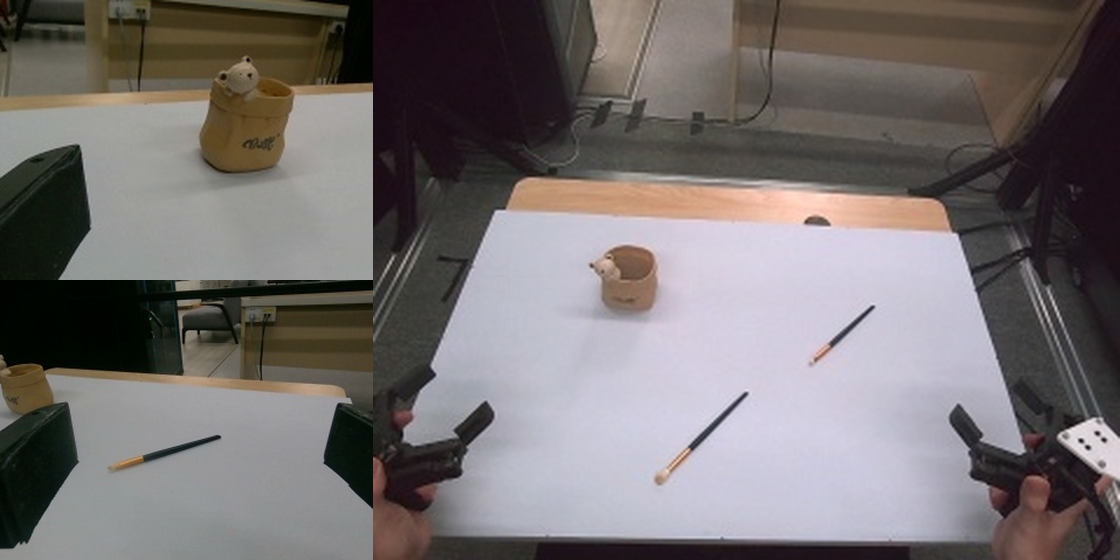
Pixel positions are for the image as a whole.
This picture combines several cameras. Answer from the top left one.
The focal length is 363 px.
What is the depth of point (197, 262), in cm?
23.7
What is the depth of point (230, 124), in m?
0.32
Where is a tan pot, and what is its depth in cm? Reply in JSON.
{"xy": [247, 131], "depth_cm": 32.4}
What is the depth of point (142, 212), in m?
0.28
